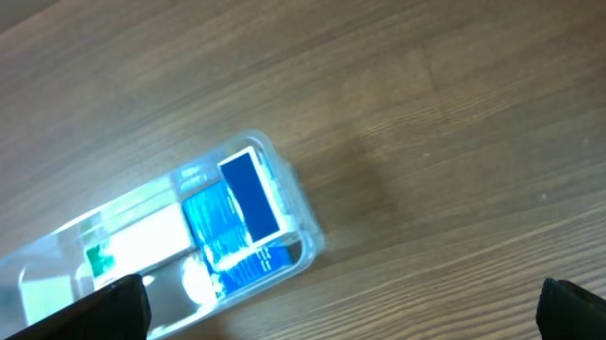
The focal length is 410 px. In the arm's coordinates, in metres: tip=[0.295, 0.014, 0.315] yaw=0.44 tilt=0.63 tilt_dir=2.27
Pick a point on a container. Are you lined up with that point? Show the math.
Container: at (211, 230)
Going straight down, the gripper lands at: (414, 236)
Gap right in the image ≈ -0.205 m
Gap up in the image ≈ 0.005 m
Image right, in the arm's axes = (cos(yaw), sin(yaw)) = (cos(0.44), sin(0.44)) = (0.905, 0.426)
Image up, in the arm's axes = (-sin(yaw), cos(yaw)) = (-0.426, 0.905)
Move = gap right × image right + gap up × image up = -0.205 × (0.905, 0.426) + 0.005 × (-0.426, 0.905) = (-0.188, -0.083) m
Target = tip + move = (0.295, 0.014) + (-0.188, -0.083) = (0.107, -0.069) m
Distance to move = √((-0.188)² + (-0.083)²) = 0.206 m
Lined up (within 0.02 m)? 0.206 ≥ 0.02, so no
